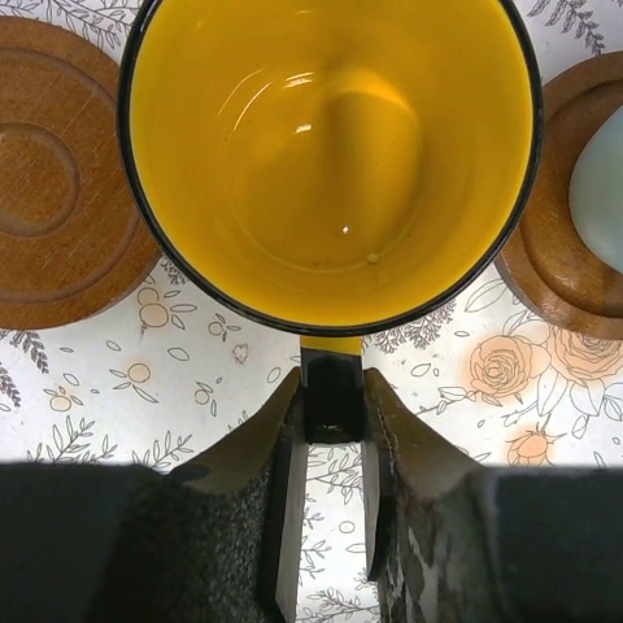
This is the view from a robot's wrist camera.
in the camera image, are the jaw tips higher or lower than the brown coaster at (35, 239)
lower
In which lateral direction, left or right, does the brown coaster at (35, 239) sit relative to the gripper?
left
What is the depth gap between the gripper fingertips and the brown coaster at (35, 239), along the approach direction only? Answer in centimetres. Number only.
5.8
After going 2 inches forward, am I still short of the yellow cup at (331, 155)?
yes
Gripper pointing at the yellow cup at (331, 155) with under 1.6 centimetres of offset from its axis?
no
